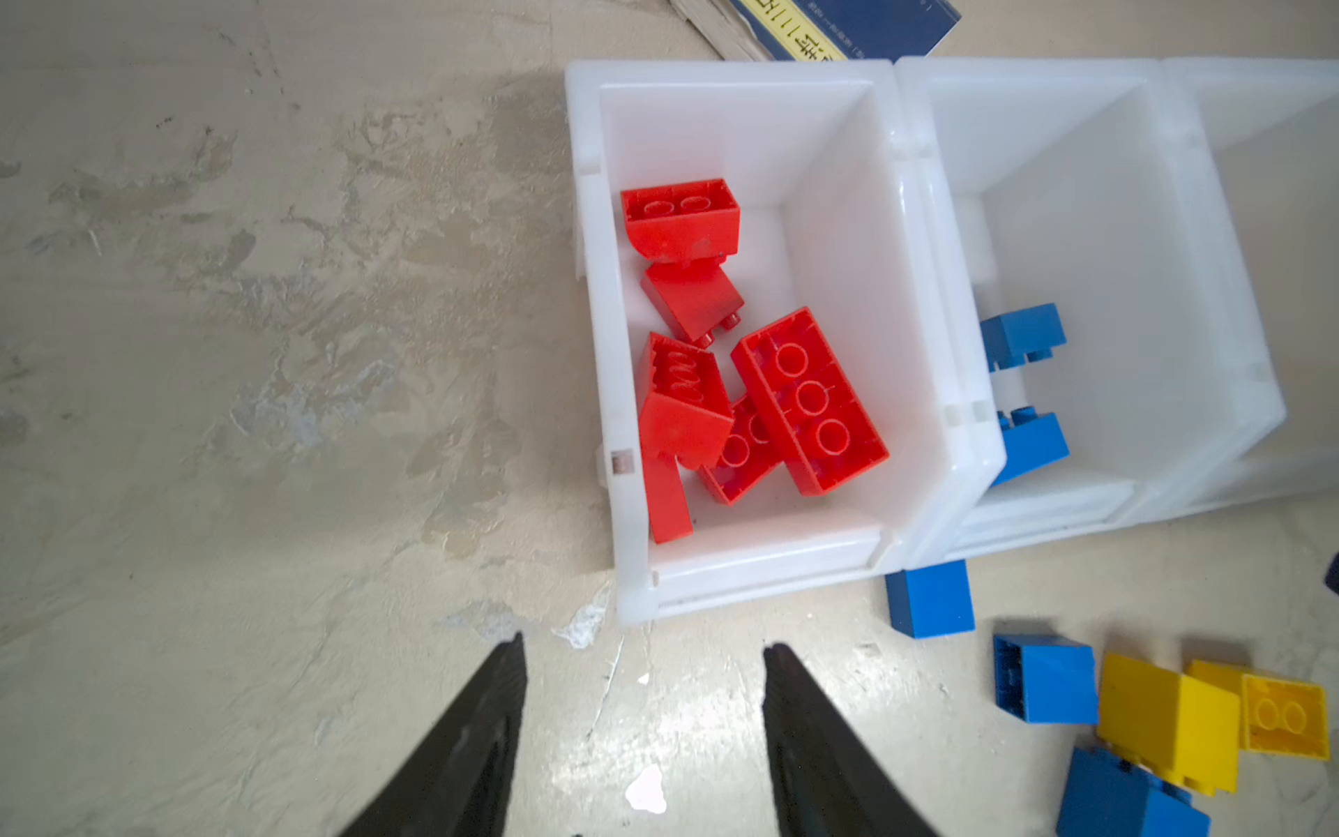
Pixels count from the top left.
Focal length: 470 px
To shift a zoomed-in viewing window from the blue brick at (927, 594) over to the red oblong plastic brick at (685, 416), would the window move right or left?

left

If the blue brick at (927, 594) and the red oblong plastic brick at (685, 416) exchange spots in this image, where does the red oblong plastic brick at (685, 416) sit relative to the blue brick at (927, 594), right or left?

right

If the photo is trimmed a little at a time from the top, which of the red oblong plastic brick at (685, 416) or the blue brick at (927, 594) gets cut off first?

the red oblong plastic brick

Reading the photo as a north-up map, which of the blue brick at (927, 594) or the red lego at (825, 437) would you reach first when walking in from its northern edge?

the red lego

